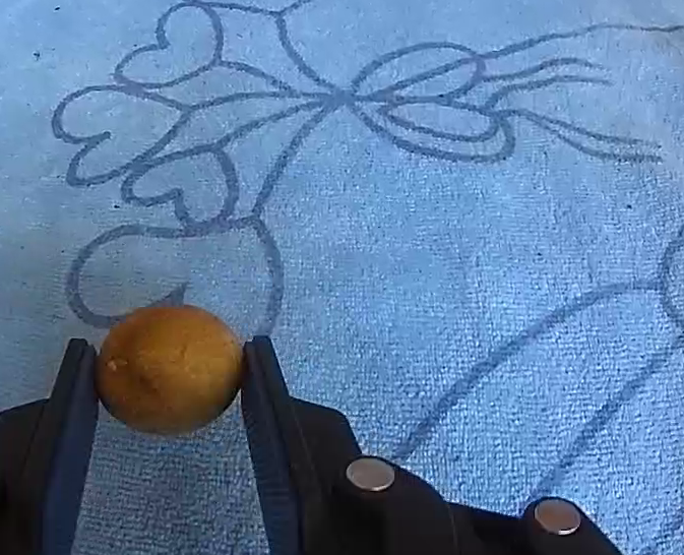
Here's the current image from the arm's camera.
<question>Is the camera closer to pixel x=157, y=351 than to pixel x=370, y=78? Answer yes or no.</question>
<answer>Yes</answer>
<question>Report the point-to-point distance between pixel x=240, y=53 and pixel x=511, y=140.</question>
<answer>The real-world distance between pixel x=240, y=53 and pixel x=511, y=140 is approximately 10.6 cm.</answer>
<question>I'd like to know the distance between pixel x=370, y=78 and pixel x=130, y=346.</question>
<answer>Pixel x=130, y=346 lies at a distance from pixel x=370, y=78 of about 15.0 cm.</answer>
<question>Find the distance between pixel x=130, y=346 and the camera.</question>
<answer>In this image, the depth of pixel x=130, y=346 is roughly 10.7 cm.</answer>
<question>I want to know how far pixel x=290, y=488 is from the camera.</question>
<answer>The range from the camera to pixel x=290, y=488 is 8.2 cm.</answer>
